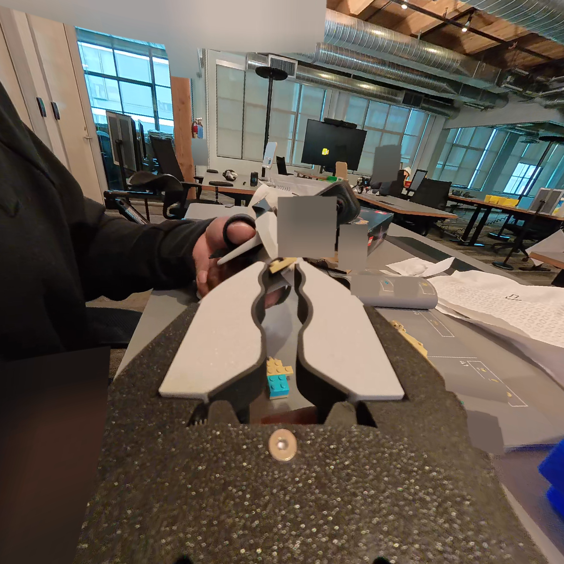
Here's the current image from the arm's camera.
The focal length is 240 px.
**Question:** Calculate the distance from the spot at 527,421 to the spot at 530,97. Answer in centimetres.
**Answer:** Approximately 770.3 cm.

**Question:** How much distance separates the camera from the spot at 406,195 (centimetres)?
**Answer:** Close to 408.1 cm.

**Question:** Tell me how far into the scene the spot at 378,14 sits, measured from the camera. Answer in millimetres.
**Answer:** I'd estimate 3702 mm.

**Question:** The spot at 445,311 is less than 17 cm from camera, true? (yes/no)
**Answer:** no

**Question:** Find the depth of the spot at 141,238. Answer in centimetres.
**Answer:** I'd say 31.1 cm.

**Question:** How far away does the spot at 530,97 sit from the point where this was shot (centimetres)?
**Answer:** Its depth is about 480.7 cm.

